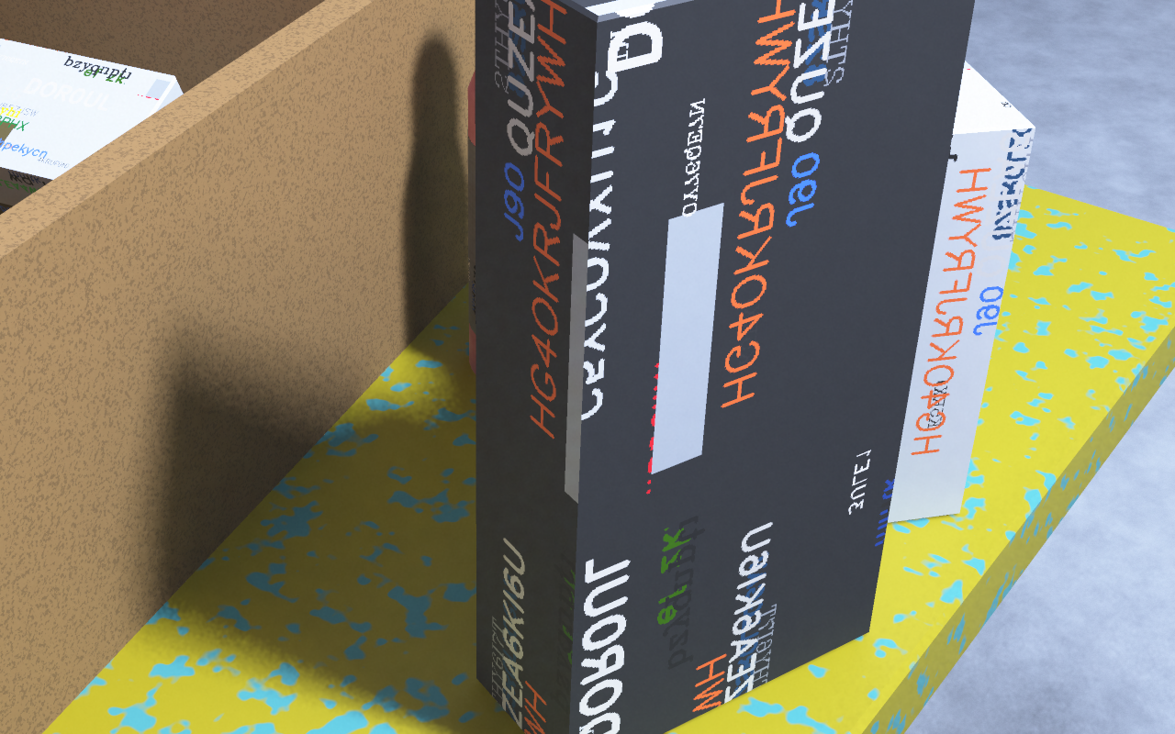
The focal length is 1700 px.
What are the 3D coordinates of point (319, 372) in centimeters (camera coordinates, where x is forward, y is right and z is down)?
(48.5, -7.7, 0.1)

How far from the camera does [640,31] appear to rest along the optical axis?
0.961ft

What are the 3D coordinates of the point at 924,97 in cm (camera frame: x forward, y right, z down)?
(34.5, 6.9, -5.5)

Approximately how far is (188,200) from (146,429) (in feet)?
0.18

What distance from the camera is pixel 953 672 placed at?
1338 millimetres

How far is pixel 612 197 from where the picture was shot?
30.8 centimetres

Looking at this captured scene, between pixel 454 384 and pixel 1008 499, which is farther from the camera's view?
pixel 454 384

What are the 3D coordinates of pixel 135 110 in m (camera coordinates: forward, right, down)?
(0.486, -0.130, -0.074)

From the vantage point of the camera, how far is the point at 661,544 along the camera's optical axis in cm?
36.5

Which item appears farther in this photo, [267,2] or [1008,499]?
[267,2]

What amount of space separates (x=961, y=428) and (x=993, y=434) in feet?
0.18

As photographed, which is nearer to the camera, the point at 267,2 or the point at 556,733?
the point at 556,733

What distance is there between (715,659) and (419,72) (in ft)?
0.66

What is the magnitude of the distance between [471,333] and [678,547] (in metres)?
0.17

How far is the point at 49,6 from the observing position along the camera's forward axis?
591mm

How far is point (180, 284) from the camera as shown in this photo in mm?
405

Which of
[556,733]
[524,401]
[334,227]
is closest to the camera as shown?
[524,401]

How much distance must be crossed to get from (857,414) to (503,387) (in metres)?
0.08

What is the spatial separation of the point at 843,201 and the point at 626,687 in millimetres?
121

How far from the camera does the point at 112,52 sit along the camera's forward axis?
0.59 meters

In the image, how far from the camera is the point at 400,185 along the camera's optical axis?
506 mm

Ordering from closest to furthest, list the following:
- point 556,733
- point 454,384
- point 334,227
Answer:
point 556,733 < point 334,227 < point 454,384

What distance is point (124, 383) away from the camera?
15.45 inches
